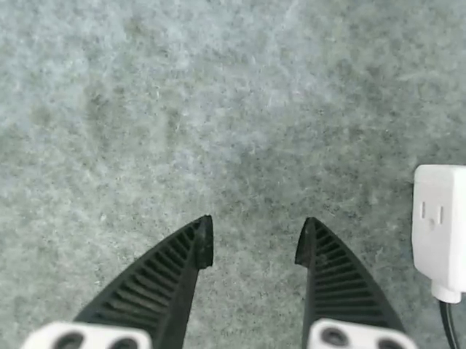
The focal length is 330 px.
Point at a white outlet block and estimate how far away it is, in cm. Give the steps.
Location: (440, 226)
Opposite edges: (438, 164), (438, 299)
Apparent span = 299 - 164 = 135 px
Actual span ≈ 5.7 cm
Depth = focal length · actual span / apparent span = 330 · 5.7 / 135 = 13.9 cm
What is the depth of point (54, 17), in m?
0.146
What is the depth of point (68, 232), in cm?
15.1
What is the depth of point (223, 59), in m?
0.149
